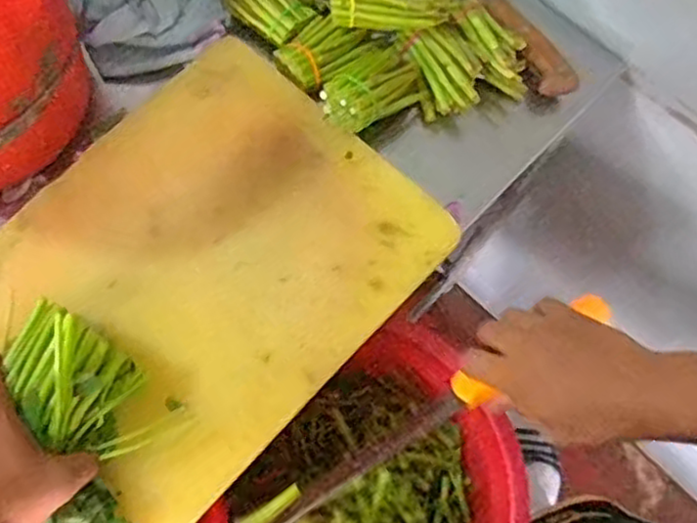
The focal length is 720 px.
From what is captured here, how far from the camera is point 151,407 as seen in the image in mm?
573

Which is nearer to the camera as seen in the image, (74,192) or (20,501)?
(20,501)

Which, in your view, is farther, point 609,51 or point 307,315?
point 609,51

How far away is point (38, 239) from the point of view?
0.60m

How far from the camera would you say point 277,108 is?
659 mm

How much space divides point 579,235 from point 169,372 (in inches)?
24.71

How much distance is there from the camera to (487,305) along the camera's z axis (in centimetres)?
146.6

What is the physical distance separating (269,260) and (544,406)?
9.89 inches

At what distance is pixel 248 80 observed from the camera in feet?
2.16

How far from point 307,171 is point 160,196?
0.14m

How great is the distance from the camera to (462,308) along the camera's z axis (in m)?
1.46

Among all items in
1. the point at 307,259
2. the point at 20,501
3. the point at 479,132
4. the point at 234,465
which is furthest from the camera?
the point at 479,132

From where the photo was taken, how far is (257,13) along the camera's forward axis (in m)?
0.68

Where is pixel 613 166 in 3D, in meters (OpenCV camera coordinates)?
(0.311, -0.113, 0.868)

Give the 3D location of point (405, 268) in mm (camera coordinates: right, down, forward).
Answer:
(48, 6, 628)

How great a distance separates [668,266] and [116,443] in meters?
0.70

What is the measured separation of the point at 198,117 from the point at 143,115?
0.05 m

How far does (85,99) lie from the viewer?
64.2 centimetres

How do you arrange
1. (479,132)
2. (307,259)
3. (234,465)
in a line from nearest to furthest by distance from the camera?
(234,465) < (307,259) < (479,132)

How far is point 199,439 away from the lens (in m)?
0.57

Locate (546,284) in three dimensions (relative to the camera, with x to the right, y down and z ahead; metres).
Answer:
(0.309, 0.036, 1.154)

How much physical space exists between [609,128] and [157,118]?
504 millimetres

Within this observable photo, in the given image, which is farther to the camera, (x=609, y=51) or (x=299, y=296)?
(x=609, y=51)
